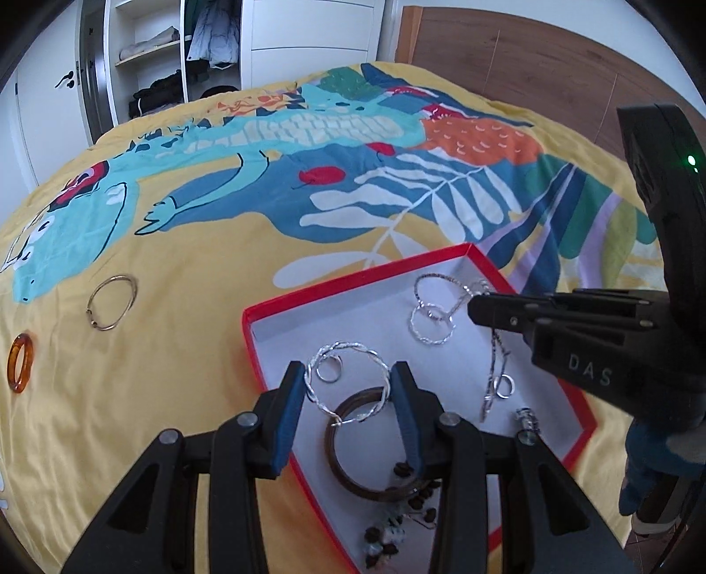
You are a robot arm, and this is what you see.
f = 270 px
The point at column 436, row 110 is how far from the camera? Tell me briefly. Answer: Roughly 51.0cm.
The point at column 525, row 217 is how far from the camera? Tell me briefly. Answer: Roughly 32.2cm.
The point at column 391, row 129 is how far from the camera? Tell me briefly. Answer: Roughly 48.7cm.
